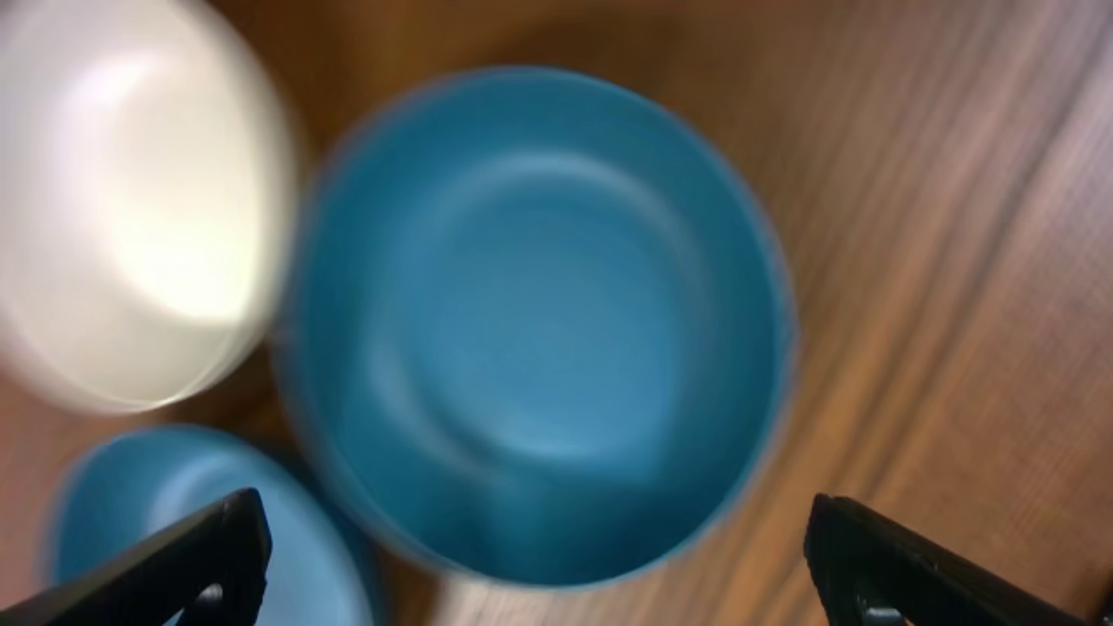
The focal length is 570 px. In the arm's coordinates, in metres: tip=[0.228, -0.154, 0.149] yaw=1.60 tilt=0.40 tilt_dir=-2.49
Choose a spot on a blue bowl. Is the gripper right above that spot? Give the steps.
Blue bowl: at (534, 357)
Spot straight below the gripper: (639, 355)
Offset right in the picture ≈ -0.047 m
Offset up in the picture ≈ -0.004 m
Picture right, in the arm's axes = (cos(yaw), sin(yaw)) = (cos(1.60), sin(1.60)) = (-0.029, 1.000)
Picture up, in the arm's axes = (-sin(yaw), cos(yaw)) = (-1.000, -0.029)
Move = offset right × picture right + offset up × picture up = -0.047 × (-0.029, 1.000) + (-0.004) × (-1.000, -0.029) = (0.005, -0.047) m
Target = tip + move = (0.228, -0.154) + (0.005, -0.047) = (0.233, -0.201) m
Distance to move = √(0.005² + (-0.047)²) = 0.047 m
Lined up (within 0.02 m)? 0.047 ≥ 0.02, so no
